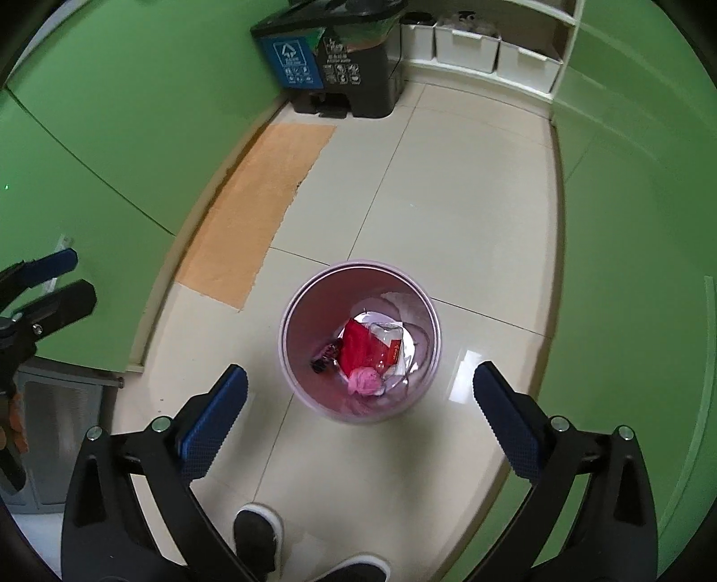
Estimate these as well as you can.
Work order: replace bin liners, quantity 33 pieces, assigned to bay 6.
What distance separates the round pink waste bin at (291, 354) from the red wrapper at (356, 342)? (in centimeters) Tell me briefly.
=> Around 15.4 cm, point to point.
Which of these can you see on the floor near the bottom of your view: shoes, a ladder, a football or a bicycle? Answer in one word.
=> Shoes
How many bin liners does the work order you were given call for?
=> 33 pieces
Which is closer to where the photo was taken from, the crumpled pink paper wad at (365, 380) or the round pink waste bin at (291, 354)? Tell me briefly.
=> It looks like the round pink waste bin is nearer.
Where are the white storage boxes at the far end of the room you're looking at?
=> On a white shelf
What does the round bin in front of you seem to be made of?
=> It seems to be made of plastic.
